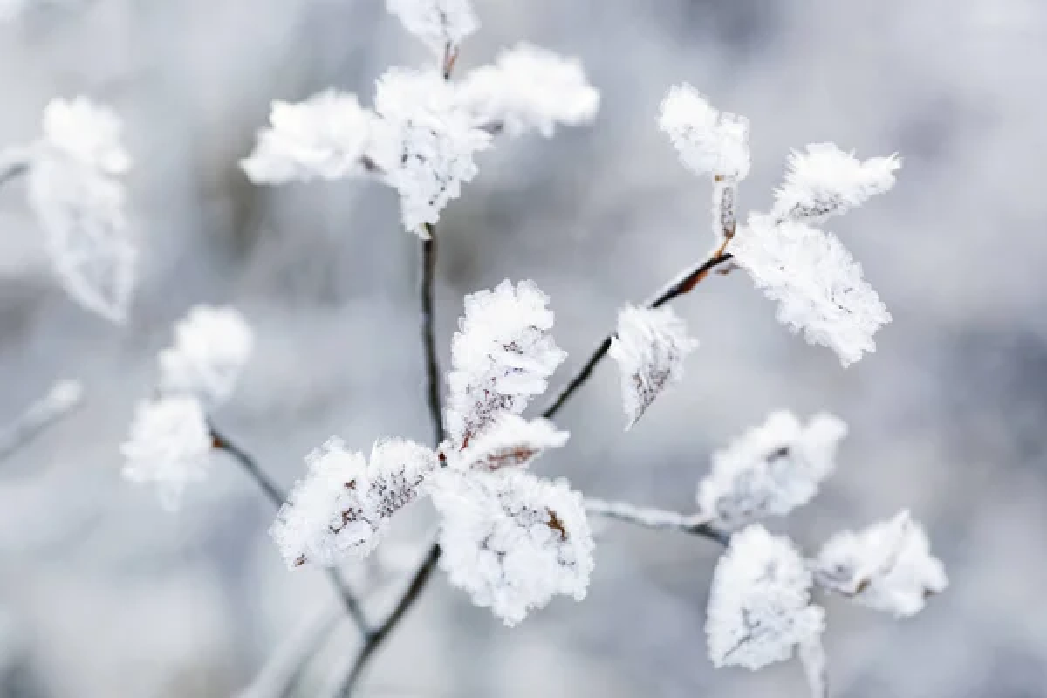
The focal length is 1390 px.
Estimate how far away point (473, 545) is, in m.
0.166
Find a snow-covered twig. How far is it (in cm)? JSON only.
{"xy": [658, 519], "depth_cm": 20.0}
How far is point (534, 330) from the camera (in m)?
0.170
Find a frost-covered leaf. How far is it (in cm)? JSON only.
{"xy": [499, 358], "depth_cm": 17.0}
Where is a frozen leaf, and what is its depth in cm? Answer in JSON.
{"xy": [348, 501], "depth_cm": 16.7}
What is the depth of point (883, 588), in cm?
20.5
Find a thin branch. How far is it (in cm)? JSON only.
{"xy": [278, 503], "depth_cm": 23.0}
